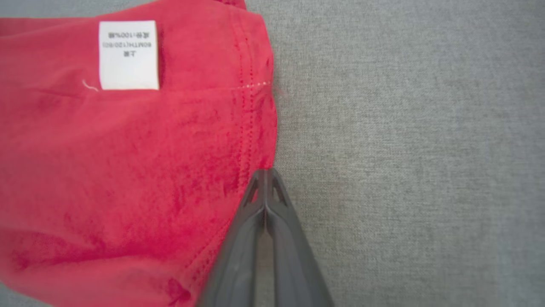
Estimate the camera's range to point [104, 285]. No need to be exact. 4 inches
Tell me the distance from the viewpoint to point [417, 184]. No need to be exact. 4 inches
the depth at point [63, 189]? No need to be exact. 4 inches
Depth reading at point [439, 50]? No need to be exact. 4 inches
How much distance separates the camera from point [178, 102]? No need to be exact. 4 inches
Tell me the distance from the camera to point [46, 259]. No need to be exact. 4 inches
point [242, 174] further than 9.9 inches from cam
Return a boolean. false
Measure point [439, 50] to point [63, 189], straight line. No need to be exact. 8 inches
